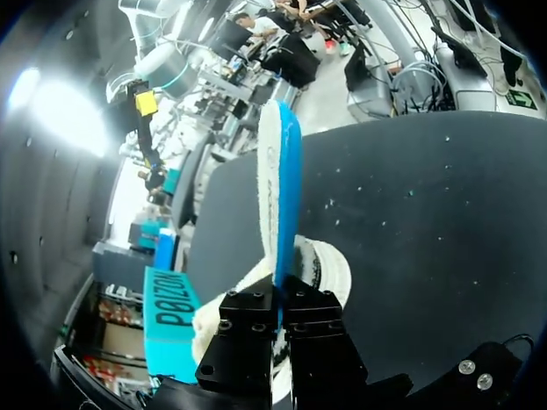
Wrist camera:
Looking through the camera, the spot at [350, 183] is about 179 mm away.
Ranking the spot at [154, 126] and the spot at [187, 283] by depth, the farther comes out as the spot at [154, 126].
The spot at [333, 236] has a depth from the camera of 178 mm.
